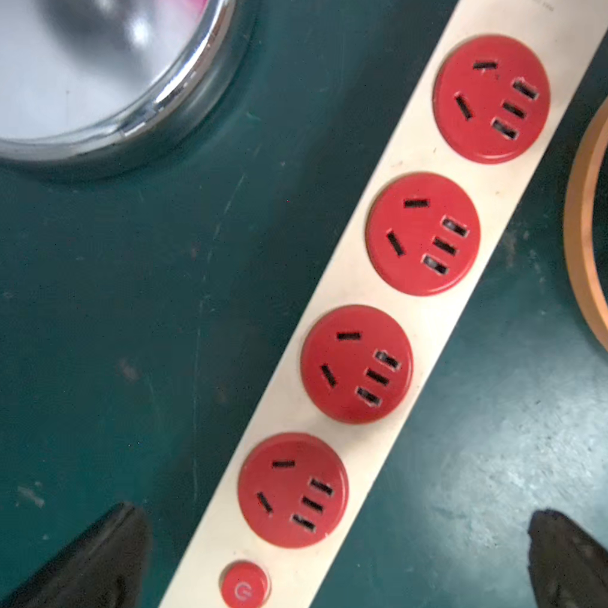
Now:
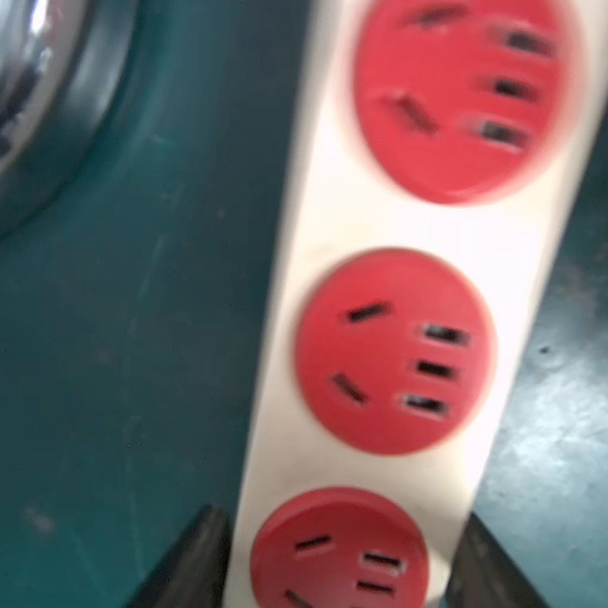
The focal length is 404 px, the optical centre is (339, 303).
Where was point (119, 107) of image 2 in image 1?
[224, 99]
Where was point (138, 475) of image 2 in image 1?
[203, 340]
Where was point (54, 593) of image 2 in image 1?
[127, 432]
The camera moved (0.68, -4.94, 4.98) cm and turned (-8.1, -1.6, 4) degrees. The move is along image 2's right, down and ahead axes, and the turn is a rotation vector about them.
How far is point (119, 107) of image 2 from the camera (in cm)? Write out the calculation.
Same point in image 1: (224, 99)
Lens distortion: small, but non-square pixels can throw off triangulation
Estimated depth ≈ 9.1 cm
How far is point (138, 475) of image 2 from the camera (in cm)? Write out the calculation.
Same point in image 1: (203, 340)
Lens distortion: small, but non-square pixels can throw off triangulation
Estimated depth ≈ 11.0 cm
